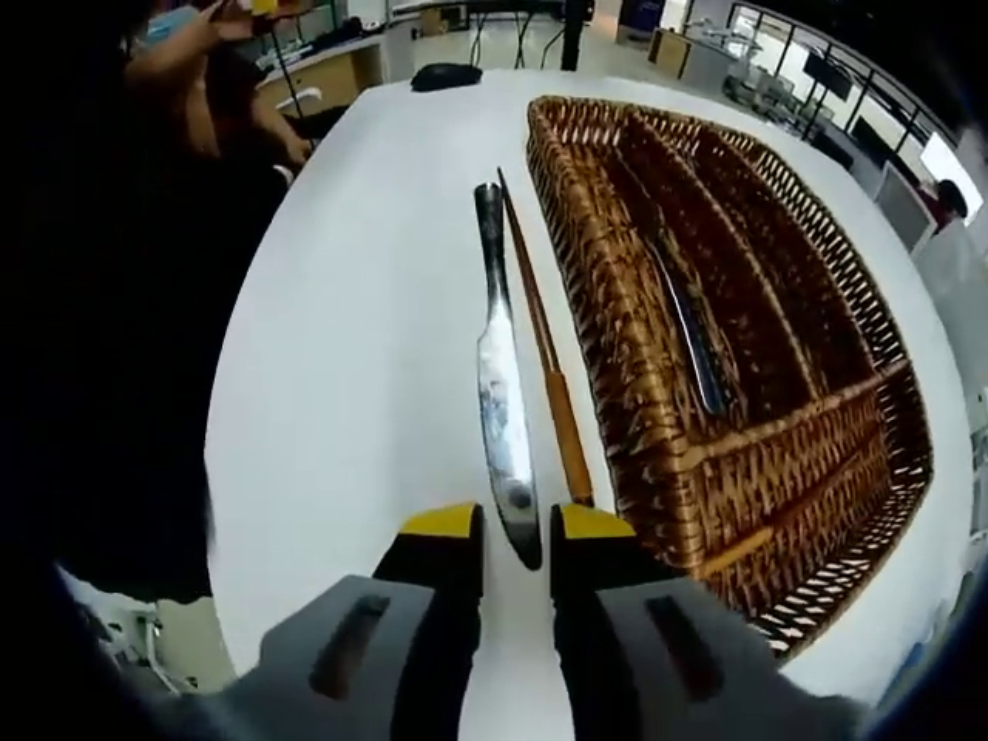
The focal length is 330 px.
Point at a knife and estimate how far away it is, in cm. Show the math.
Position in the image: (499, 378)
Endpoints: (478, 380), (519, 375)
Size in pixels = sqrt((519 - 478)**2 + (380 - 375)**2) = 41 px
True size ~ 1.9 cm
Distance from the camera = focal length * true size / size in pixels = 330 * 1.9 / 41 = 15.3 cm
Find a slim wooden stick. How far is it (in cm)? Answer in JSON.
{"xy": [567, 433], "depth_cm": 13.6}
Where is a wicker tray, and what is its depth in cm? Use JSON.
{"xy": [732, 227], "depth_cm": 13.4}
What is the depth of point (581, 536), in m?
0.085
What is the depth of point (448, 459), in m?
0.132
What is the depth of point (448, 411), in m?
0.141
